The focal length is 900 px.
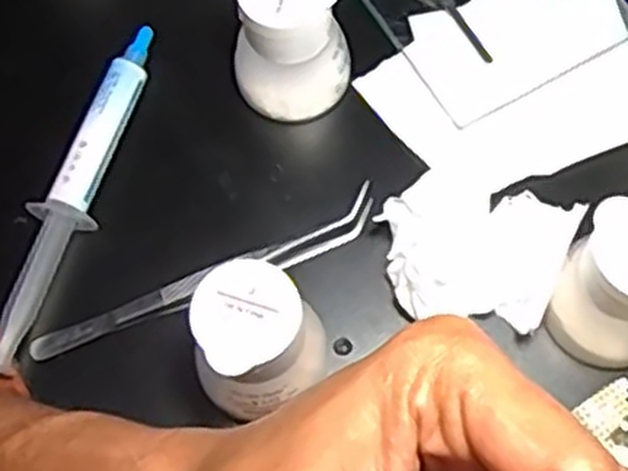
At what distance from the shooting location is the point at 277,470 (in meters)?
0.203

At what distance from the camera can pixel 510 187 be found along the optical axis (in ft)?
1.201

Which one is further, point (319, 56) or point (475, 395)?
point (319, 56)

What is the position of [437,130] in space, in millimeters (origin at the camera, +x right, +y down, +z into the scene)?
(54, -45, 387)

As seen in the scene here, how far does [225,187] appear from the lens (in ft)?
1.268

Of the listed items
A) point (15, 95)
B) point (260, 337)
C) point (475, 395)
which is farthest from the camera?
point (15, 95)

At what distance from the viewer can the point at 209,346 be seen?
29.6 centimetres

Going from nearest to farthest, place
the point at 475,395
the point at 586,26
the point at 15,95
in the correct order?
1. the point at 475,395
2. the point at 586,26
3. the point at 15,95

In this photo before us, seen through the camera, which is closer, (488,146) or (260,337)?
(260,337)

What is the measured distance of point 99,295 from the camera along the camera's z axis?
14.45 inches

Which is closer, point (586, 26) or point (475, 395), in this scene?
point (475, 395)

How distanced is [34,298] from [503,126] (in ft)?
0.681

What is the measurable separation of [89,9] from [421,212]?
0.741ft

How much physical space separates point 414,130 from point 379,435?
212 millimetres

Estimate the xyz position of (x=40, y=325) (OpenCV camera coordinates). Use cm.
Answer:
(-10.9, 3.6, 36.2)

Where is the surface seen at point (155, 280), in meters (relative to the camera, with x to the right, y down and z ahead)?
(-0.063, 0.018, 0.361)

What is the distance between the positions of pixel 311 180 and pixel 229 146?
0.129ft

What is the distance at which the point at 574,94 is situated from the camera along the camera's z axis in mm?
388

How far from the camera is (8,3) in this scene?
46.2 cm

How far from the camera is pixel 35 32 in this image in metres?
0.474

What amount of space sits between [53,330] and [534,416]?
232 mm

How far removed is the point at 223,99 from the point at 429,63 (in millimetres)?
93

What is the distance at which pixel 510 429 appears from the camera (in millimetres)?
186
